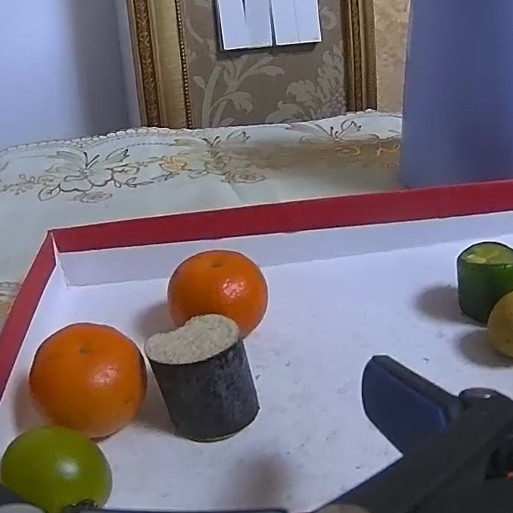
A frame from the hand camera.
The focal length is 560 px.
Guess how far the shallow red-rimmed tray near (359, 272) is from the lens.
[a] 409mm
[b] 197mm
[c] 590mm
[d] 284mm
d
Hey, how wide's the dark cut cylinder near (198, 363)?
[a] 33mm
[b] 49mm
a
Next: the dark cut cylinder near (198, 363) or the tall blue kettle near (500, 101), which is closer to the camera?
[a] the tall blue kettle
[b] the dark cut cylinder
b
